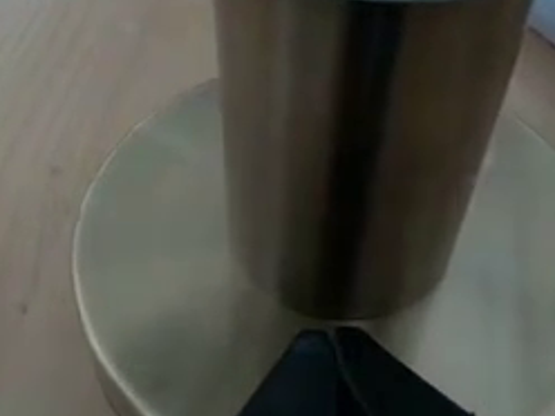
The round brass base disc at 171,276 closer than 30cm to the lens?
yes

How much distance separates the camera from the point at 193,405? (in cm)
9.9

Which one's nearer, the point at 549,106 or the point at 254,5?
point at 254,5

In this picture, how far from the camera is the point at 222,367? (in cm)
10.3

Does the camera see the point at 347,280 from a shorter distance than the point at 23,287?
yes

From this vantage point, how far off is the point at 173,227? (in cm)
11.7

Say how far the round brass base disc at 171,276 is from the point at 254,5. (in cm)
5.0

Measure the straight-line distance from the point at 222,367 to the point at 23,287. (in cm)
6.0

